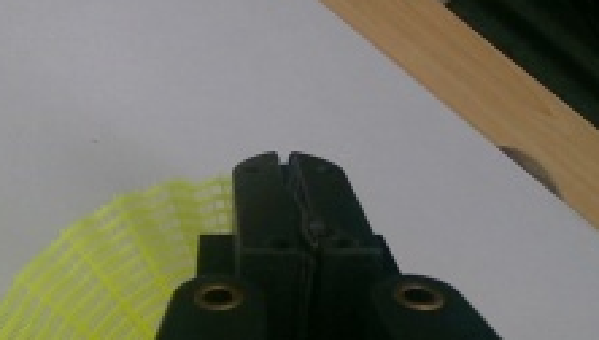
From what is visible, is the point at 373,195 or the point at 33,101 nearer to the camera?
the point at 33,101

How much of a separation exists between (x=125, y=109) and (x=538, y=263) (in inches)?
6.90

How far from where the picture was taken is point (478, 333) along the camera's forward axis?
0.07 metres

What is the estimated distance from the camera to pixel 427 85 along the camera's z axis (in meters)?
0.31

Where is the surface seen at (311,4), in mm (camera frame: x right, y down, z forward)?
(5, -76, 270)

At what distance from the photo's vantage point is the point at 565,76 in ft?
5.17

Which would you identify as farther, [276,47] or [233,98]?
[276,47]

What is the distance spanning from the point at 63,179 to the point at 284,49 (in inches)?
4.40

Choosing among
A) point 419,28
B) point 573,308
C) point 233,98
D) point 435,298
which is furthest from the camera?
point 419,28

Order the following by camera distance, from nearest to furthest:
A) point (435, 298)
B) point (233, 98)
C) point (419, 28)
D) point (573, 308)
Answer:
1. point (435, 298)
2. point (233, 98)
3. point (573, 308)
4. point (419, 28)

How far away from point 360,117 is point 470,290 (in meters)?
0.08

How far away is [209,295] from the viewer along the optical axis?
7.2 cm

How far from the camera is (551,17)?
5.583ft

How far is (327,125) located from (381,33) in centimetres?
9.4

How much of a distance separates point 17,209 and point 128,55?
74mm

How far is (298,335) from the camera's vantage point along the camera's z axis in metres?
0.08

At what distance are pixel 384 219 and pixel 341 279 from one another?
148mm

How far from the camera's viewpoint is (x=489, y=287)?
0.764ft

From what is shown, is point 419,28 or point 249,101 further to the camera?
point 419,28

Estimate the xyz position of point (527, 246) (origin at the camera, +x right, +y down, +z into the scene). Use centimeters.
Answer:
(9.3, 3.2, 25.2)

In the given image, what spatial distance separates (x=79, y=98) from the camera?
0.637 ft

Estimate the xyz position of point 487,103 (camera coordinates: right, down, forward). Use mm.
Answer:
(97, -35, 321)

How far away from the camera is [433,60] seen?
318mm
